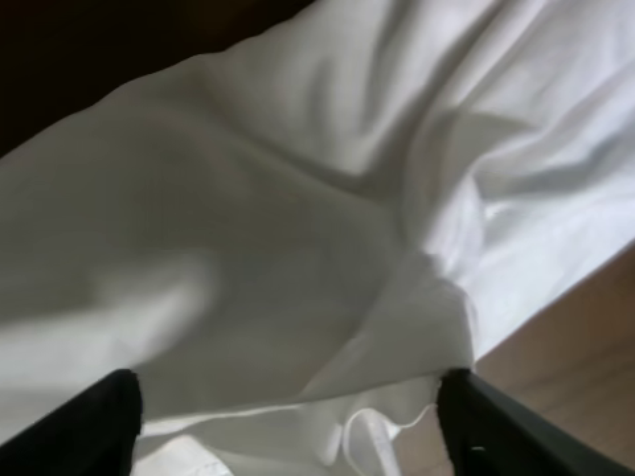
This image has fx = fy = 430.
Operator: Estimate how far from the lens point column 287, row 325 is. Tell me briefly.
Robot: Depth: 0.146 m.
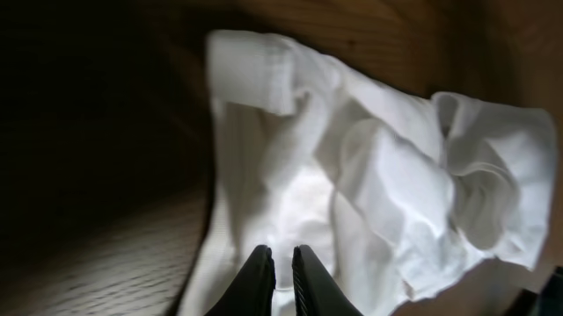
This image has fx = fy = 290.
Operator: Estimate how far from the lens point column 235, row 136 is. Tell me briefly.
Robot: Depth: 0.118 m.
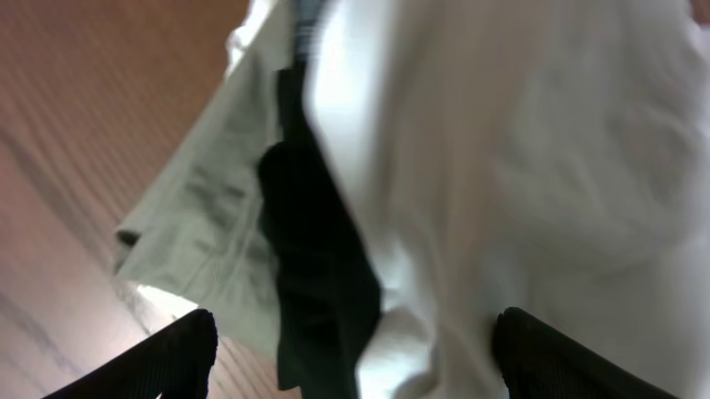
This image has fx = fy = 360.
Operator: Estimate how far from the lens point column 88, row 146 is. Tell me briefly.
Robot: Depth: 0.206 m.
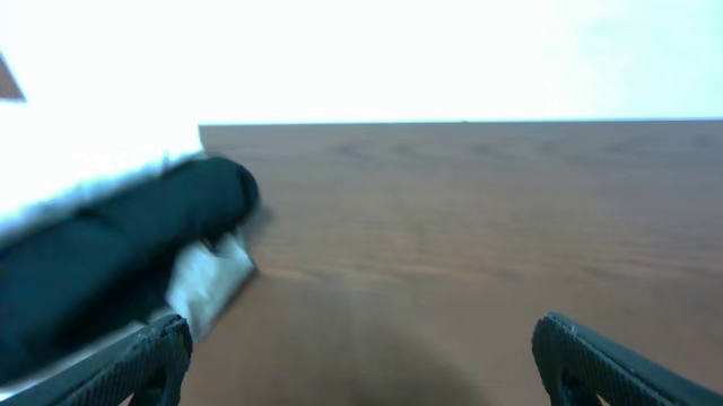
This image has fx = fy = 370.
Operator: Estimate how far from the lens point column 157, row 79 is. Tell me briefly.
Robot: Depth: 0.578 m.
